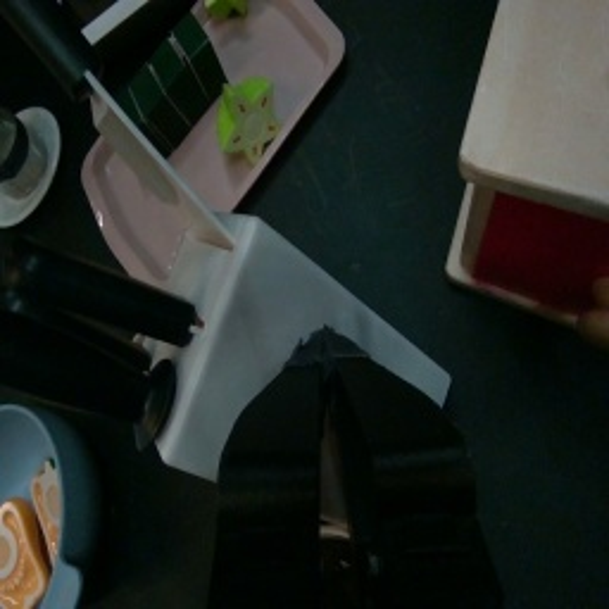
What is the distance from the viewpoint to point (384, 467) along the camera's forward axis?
0.240 feet

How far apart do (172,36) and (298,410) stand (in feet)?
0.891

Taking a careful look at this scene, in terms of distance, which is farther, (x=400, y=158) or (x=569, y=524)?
(x=400, y=158)

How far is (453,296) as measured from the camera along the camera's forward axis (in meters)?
0.221

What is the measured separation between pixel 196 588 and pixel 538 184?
24.0 cm

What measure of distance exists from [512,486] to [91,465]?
0.835 ft

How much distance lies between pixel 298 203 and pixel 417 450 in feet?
0.674

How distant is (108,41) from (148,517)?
29.1 cm

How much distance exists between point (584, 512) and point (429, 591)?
0.167m

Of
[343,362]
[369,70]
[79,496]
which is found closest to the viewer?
[343,362]

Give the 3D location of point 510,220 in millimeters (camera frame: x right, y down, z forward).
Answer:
(85, -26, 155)

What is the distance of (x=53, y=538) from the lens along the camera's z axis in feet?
0.797

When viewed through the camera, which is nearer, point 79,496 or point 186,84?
point 79,496

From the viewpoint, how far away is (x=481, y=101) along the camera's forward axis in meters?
0.129

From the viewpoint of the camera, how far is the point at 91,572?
24.1 cm

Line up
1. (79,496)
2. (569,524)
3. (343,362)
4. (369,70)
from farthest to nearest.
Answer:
(369,70) → (79,496) → (569,524) → (343,362)

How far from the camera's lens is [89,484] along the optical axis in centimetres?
23.7

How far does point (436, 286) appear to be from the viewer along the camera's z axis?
22.4cm

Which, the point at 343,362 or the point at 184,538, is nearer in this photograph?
the point at 343,362

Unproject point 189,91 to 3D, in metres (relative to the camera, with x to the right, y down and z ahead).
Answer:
(-0.089, -0.120, 0.281)

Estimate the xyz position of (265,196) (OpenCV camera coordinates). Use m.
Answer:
(-0.031, -0.058, 0.274)

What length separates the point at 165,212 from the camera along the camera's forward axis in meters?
0.292

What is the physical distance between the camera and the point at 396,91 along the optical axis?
0.261 meters
